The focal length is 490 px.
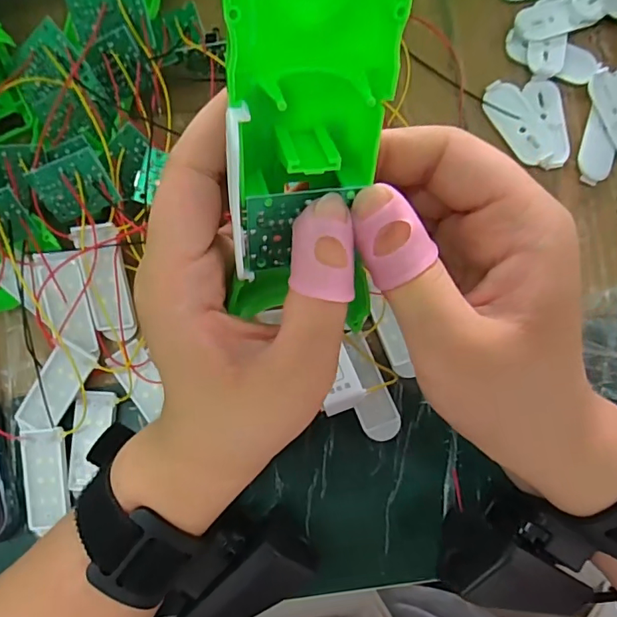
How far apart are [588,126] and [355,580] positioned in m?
0.264

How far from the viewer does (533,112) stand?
0.285 m

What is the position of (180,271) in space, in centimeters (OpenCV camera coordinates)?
(-3.6, -0.9, 14.0)

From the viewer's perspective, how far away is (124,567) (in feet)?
0.541

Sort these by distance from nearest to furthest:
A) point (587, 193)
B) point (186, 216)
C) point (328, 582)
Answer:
1. point (186, 216)
2. point (328, 582)
3. point (587, 193)

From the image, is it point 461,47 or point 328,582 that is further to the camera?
point 461,47

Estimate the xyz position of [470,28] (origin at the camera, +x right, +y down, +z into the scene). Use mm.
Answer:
(87, -148, 300)

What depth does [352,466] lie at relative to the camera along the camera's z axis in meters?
0.250

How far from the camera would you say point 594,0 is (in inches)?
11.59

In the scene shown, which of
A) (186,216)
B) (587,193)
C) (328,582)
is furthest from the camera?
(587,193)

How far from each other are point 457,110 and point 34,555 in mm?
301

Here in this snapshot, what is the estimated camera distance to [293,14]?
128 millimetres

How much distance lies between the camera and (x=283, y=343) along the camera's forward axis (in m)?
0.144

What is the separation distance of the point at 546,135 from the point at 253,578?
262 millimetres

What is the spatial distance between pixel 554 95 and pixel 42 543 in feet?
1.097

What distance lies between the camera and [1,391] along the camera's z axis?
250mm

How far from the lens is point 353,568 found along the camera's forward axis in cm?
23.7

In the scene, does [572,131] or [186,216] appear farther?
[572,131]

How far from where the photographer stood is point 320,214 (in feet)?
0.475

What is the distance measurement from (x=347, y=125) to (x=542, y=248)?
0.215 ft

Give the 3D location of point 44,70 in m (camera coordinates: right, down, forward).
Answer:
(-0.131, -0.114, 0.258)

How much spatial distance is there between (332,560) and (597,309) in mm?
189

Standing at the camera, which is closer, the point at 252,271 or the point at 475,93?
the point at 252,271
